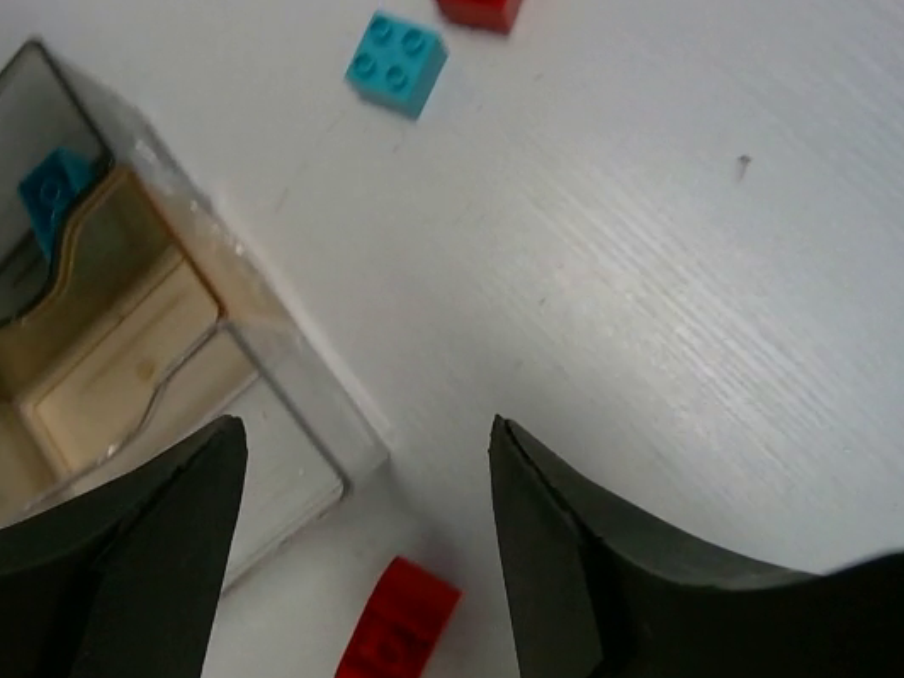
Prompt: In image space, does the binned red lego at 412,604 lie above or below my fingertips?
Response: In the camera image, the binned red lego at 412,604 is below the fingertips.

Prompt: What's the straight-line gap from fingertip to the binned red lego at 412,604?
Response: Close to 14.4cm.

